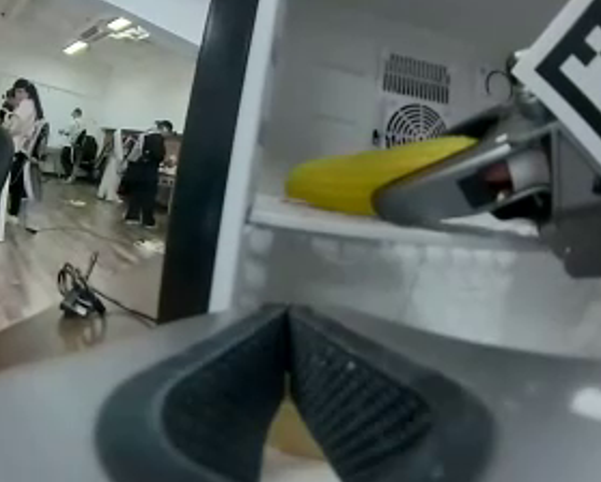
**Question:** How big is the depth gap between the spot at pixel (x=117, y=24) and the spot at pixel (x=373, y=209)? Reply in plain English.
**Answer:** The depth of the spot at pixel (x=117, y=24) exceeds that of the spot at pixel (x=373, y=209) by 9.4 feet.

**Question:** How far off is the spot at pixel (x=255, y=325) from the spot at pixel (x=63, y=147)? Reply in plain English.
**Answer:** Going straight from the spot at pixel (x=63, y=147) to the spot at pixel (x=255, y=325) covers 15.7 feet.

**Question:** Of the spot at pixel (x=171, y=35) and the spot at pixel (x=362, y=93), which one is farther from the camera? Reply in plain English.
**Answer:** Checking the spot at pixel (x=362, y=93) against the spot at pixel (x=171, y=35), the farther from the camera turns out to be the spot at pixel (x=171, y=35).

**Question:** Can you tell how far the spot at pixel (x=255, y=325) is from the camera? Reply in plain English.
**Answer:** The camera is separated from the spot at pixel (x=255, y=325) by 0.3 feet.

